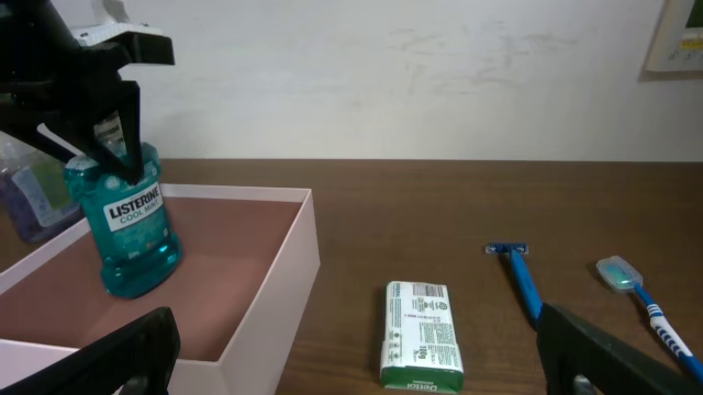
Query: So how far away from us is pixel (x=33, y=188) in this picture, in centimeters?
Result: 43.6 cm
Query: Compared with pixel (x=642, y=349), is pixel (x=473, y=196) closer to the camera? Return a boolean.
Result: false
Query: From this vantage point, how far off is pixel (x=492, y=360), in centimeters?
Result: 27.4 cm
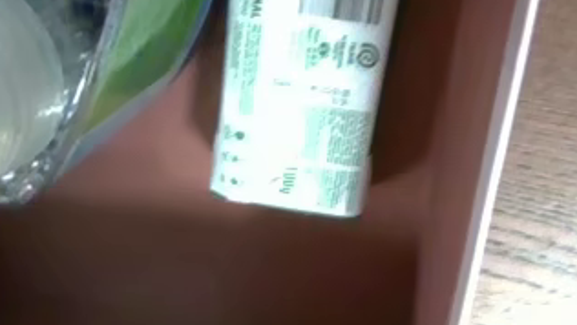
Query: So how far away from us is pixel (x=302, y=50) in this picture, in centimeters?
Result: 19.0 cm
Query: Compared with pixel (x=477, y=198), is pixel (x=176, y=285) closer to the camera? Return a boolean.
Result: false
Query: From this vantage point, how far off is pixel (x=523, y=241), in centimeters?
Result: 23.5 cm
